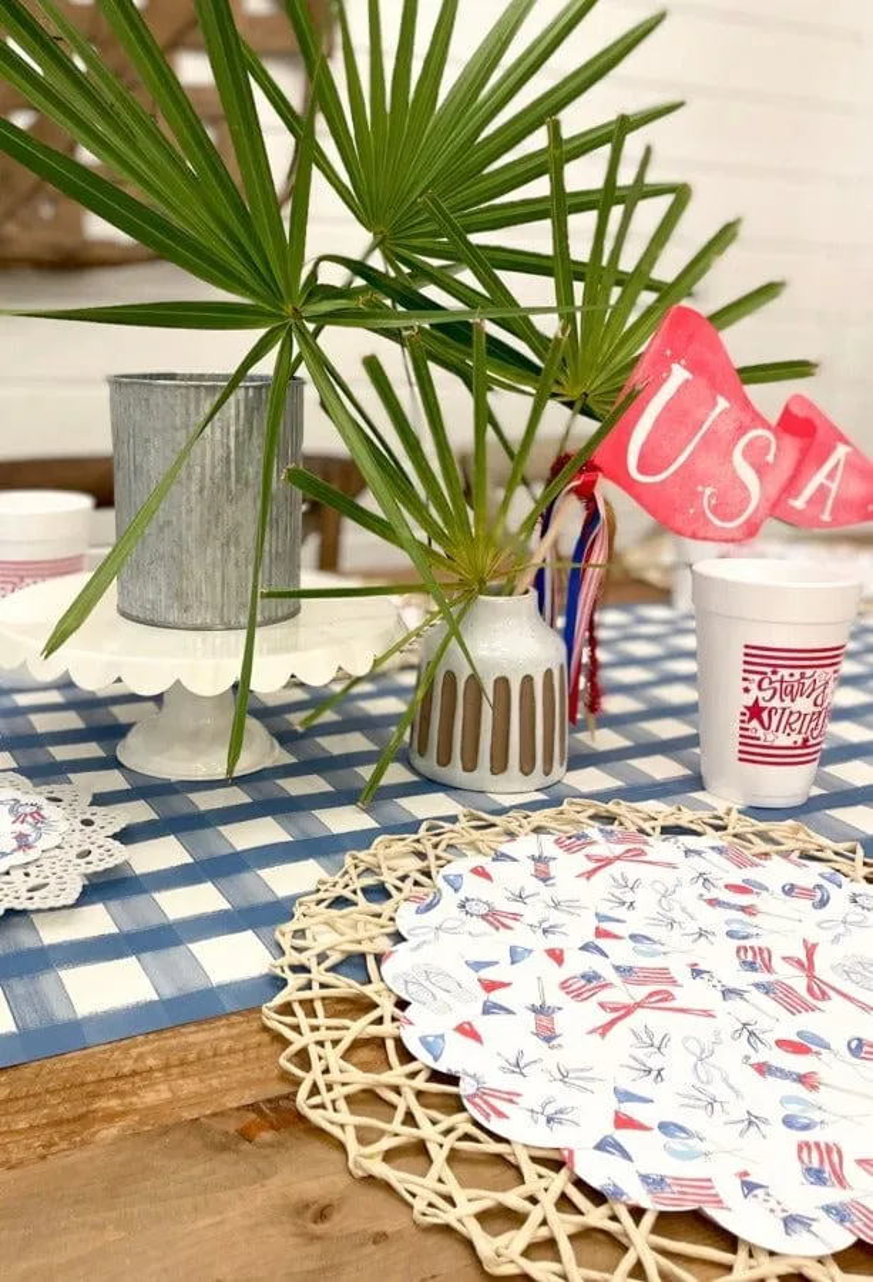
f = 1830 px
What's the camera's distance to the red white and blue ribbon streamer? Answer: The depth is 110.1 cm.
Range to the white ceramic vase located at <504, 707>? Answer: It's about 103.2 cm away.
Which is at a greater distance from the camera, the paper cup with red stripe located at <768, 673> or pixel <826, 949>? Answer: My answer is the paper cup with red stripe located at <768, 673>.
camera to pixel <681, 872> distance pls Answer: It's 91.0 cm away.
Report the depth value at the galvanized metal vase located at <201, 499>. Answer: The galvanized metal vase located at <201, 499> sits about 99.8 cm away.
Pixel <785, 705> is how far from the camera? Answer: 101.3 cm, roughly.
